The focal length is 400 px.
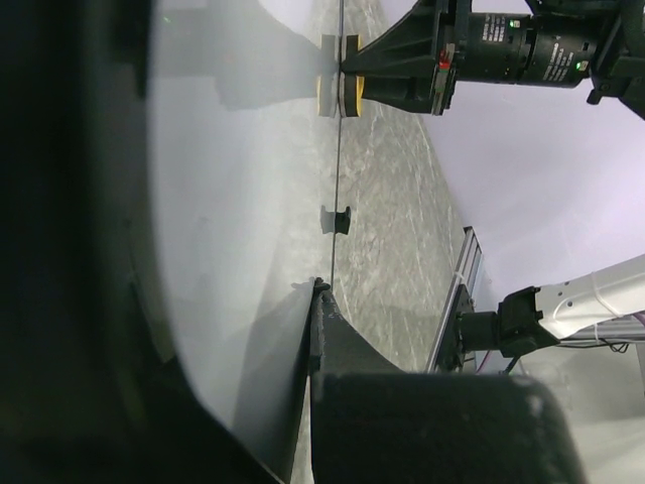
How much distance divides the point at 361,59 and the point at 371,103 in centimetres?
23.0

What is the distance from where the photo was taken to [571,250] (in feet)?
2.650

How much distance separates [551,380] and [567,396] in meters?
0.069

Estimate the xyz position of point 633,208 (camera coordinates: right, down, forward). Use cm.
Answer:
(57.2, -6.7, 71.4)

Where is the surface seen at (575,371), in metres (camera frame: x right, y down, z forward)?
(0.679, 0.338, 1.038)

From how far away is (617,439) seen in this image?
1.090m

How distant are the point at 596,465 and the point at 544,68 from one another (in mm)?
1321

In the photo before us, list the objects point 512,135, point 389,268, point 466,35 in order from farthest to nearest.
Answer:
point 512,135, point 389,268, point 466,35

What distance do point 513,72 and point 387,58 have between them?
11.0 centimetres

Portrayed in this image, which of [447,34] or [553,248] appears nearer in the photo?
[447,34]

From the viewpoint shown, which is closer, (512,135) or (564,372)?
(512,135)

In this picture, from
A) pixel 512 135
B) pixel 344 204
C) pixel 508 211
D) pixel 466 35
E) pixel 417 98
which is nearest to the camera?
pixel 466 35

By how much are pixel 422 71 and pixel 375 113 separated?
245mm

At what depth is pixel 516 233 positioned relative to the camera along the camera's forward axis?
2.745ft

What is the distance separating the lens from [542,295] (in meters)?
0.563

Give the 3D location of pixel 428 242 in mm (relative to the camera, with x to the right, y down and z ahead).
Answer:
(177, -4, 649)

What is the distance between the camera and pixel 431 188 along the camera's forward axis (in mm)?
708

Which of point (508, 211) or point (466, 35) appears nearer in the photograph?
point (466, 35)

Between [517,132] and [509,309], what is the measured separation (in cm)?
34.2

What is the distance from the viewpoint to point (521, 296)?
0.595 metres

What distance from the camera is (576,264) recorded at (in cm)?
81.9

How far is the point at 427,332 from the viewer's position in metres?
0.578

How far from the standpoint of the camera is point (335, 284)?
1.338 ft
